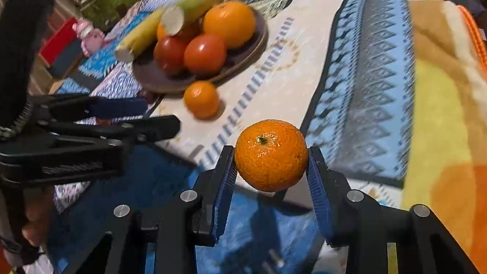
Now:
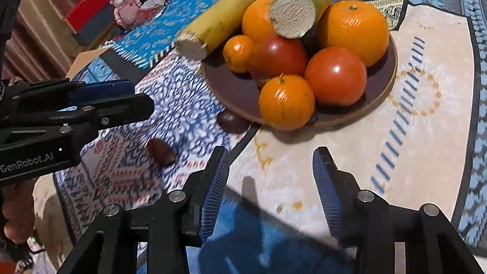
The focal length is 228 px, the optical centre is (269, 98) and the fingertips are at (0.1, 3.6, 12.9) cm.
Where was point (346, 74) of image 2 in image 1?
[207, 50]
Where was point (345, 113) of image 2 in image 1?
[213, 77]
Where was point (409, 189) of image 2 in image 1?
[256, 120]
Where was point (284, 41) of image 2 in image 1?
[170, 38]
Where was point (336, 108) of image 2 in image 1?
[206, 75]
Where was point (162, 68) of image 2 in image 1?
[111, 75]
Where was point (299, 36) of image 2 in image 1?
[176, 33]
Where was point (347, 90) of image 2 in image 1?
[208, 61]
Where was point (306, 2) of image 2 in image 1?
[178, 9]
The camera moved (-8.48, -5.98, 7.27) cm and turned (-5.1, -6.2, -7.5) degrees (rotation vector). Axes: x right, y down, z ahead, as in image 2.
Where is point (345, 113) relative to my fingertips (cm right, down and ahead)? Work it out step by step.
Match in image 1: (213, 77)
Lens distortion: small
Corrected for the turn = (213, 77) rotated by (5.1, 6.2, 7.5) degrees = (242, 51)
Disparity in x = 242 - 345 = -103 px
Pixels from centre = 242 - 269 = -27 px
Depth = (focal length × move right - pixels from centre × move ahead) / disparity = (228 × (-8.48) - (-27) × 7.27) / (-103) = (-1933.44 - (-196.29)) / (-103) = -1737.15 / (-103) = 16.9 cm
Right of the camera ≈ 5.9 cm
Down from the camera ≈ 1.1 cm
From the fingertips = (right, down, depth) - fingertips = (5.9, 1.1, 16.9) - (0.1, 3.6, 12.9) = (5.8, -2.5, 4.0) cm
Would closing now pinch that exact spot? no
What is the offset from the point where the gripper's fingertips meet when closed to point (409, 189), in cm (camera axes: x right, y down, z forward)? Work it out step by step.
Match in image 1: (256, 120)
Lens distortion: too large to triangulate
Depth ≈ 12.4 cm
Right of the camera ≈ 9.6 cm
Down from the camera ≈ 6.2 cm
From the fingertips = (right, down, depth) - fingertips = (9.6, 6.2, 12.4) - (0.1, 3.6, 12.9) = (9.5, 2.6, -0.5) cm
Would closing now pinch that exact spot? no
